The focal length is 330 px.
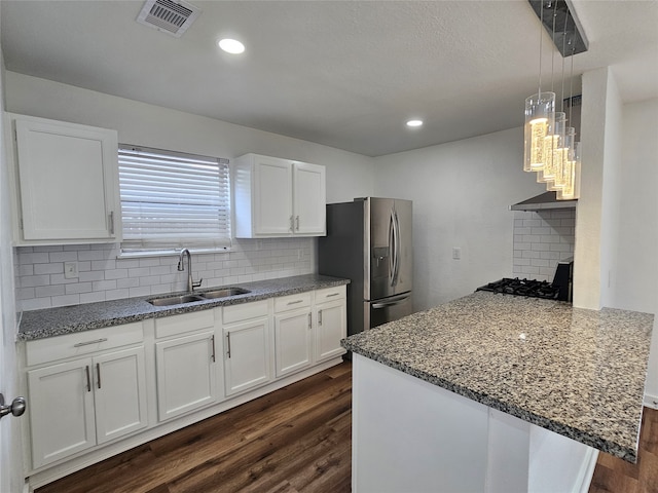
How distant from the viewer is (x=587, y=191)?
202cm

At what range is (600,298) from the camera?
6.72ft

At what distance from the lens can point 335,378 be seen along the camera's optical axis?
3.11m

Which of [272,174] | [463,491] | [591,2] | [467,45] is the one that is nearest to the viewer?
[463,491]

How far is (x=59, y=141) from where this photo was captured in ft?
6.45

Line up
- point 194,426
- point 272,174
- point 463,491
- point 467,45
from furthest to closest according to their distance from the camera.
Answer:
point 272,174 > point 194,426 > point 467,45 > point 463,491

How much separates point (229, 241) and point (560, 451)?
274 centimetres

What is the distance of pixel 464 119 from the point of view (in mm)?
2934

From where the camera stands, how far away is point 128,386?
206cm

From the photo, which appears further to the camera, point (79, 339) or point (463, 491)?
point (79, 339)

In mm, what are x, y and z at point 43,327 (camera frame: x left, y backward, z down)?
(1568, -1790, 444)

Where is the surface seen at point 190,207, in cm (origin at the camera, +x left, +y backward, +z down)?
(122, -287, -34)

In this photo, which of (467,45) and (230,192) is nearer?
(467,45)

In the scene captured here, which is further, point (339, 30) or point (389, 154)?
point (389, 154)

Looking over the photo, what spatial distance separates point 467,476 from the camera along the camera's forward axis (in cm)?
113

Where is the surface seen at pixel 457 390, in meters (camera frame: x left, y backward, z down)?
(-0.43, -1.09, 0.48)

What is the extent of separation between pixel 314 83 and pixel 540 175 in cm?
149

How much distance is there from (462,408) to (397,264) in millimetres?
2423

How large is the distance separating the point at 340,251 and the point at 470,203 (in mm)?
1525

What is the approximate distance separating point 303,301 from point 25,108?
2402 millimetres

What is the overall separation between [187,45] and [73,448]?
236 centimetres

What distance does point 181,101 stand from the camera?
2500 millimetres

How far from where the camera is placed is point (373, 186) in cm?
456
